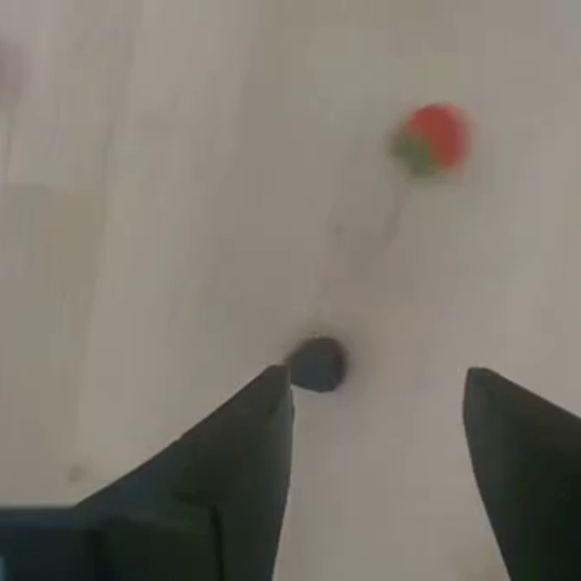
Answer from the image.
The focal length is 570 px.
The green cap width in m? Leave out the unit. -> 0.029
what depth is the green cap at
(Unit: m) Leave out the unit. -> 0.225
